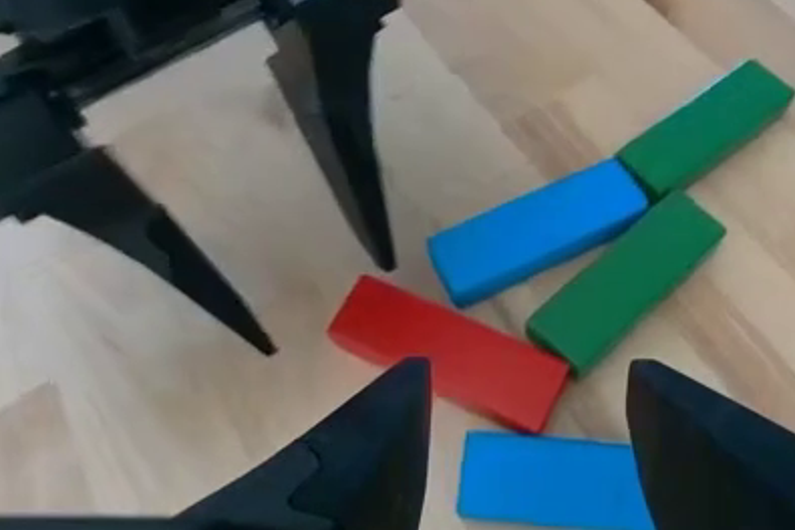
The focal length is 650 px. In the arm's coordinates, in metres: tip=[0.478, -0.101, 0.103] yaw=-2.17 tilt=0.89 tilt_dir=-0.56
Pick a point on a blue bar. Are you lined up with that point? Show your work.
Blue bar: at (538, 480)
Where the gripper would land if lowered straight down: (526, 508)
Error right in the image: about 0.004 m
Error up in the image: about 0.007 m
Image right, in the arm's axes = (cos(yaw), sin(yaw)) = (cos(-2.17), sin(-2.17)) = (-0.564, -0.826)
Image up, in the arm's axes = (-sin(yaw), cos(yaw)) = (0.826, -0.564)
Move = error right * image right + error up * image up = 0.004 * (-0.564, -0.826) + 0.007 * (0.826, -0.564) = (0.004, -0.007) m
Target = tip + move = (0.478, -0.101) + (0.004, -0.007) = (0.482, -0.108) m
Length of the move = sqrt(0.004^2 + (-0.007)^2) = 0.008 m
Lined up (within 0.02 m)? 0.008 < 0.02, so yes
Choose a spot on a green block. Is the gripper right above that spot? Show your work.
Green block: at (659, 252)
Where the gripper would land if lowered straight down: (526, 508)
Error right in the image: about 0.048 m
Error up in the image: about 0.082 m
Image right, in the arm's axes = (cos(yaw), sin(yaw)) = (cos(-2.17), sin(-2.17)) = (-0.564, -0.826)
Image up, in the arm's axes = (-sin(yaw), cos(yaw)) = (0.826, -0.564)
Move = error right * image right + error up * image up = 0.048 * (-0.564, -0.826) + 0.082 * (0.826, -0.564) = (0.041, -0.086) m
Target = tip + move = (0.478, -0.101) + (0.041, -0.086) = (0.519, -0.187) m
Length of the move = sqrt(0.041^2 + (-0.086)^2) = 0.095 m
Lined up (within 0.02 m)? 0.095 >= 0.02, so no
